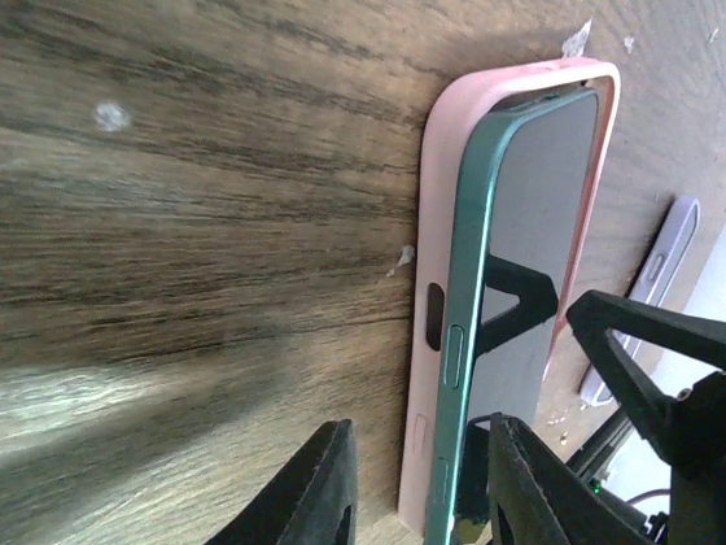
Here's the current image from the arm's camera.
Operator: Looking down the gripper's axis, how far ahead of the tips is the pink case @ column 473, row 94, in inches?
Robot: 1.1 inches
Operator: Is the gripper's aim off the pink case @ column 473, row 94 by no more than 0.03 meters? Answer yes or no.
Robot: No
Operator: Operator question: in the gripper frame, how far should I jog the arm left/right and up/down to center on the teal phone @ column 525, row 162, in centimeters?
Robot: 2.1 centimeters to the right; 4.7 centimeters up
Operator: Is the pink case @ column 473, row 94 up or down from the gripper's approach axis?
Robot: Up
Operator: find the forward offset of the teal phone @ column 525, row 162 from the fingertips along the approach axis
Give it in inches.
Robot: 1.2 inches
